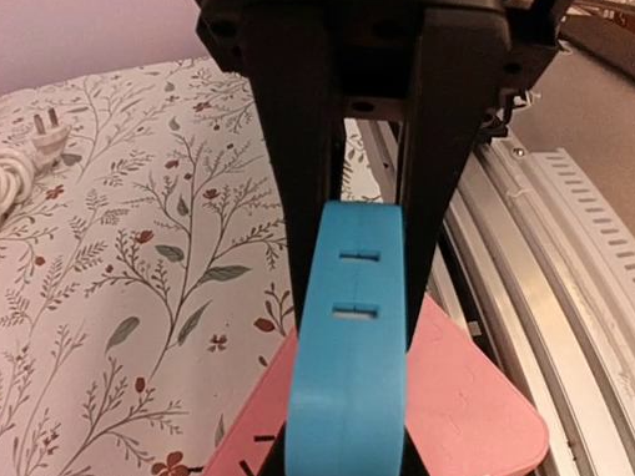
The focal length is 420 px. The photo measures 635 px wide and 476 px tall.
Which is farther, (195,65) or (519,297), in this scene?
(195,65)

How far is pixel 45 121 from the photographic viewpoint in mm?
311

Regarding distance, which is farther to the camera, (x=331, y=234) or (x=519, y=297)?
(x=519, y=297)

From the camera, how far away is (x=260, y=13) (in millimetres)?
82

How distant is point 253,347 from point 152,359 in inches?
2.07

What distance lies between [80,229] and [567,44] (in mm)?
675

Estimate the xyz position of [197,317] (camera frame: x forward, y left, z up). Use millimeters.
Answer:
(218, 64, -42)

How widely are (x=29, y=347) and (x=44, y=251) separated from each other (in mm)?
80

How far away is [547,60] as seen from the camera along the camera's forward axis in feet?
0.332

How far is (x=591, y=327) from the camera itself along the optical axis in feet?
0.645

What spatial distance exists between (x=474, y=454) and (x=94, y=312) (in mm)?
207

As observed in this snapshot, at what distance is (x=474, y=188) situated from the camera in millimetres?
285

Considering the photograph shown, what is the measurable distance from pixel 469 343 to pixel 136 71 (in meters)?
0.496

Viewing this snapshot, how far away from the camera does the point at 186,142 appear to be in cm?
34.2

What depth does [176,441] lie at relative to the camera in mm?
169

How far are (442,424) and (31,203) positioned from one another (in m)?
0.332

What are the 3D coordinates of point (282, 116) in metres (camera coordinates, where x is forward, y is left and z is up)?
(0.087, 0.008, 0.026)

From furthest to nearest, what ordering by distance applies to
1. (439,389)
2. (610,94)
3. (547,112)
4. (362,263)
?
(610,94), (547,112), (439,389), (362,263)

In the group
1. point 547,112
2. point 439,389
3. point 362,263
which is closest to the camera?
point 362,263

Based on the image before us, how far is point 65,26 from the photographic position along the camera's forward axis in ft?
1.621

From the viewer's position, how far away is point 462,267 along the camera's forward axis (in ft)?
0.780

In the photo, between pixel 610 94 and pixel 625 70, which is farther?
pixel 625 70

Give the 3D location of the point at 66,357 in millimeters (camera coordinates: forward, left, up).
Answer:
(198, 136, -65)
